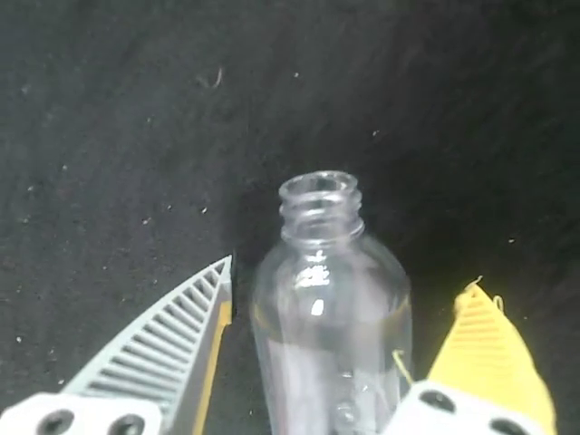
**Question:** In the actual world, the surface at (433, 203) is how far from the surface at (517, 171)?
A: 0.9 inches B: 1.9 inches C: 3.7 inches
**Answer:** A

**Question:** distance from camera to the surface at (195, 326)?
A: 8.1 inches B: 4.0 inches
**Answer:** B

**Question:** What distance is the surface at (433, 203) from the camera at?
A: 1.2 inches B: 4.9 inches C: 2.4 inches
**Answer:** B

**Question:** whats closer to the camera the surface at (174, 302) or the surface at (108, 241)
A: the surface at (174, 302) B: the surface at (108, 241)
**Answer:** A

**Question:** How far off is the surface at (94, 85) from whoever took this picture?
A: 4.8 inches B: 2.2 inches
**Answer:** A

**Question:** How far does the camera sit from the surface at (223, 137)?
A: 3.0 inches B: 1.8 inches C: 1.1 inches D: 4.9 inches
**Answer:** D

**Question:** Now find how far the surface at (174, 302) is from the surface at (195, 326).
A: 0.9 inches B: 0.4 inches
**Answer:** B

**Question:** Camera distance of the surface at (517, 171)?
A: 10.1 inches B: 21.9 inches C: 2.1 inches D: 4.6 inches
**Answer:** D

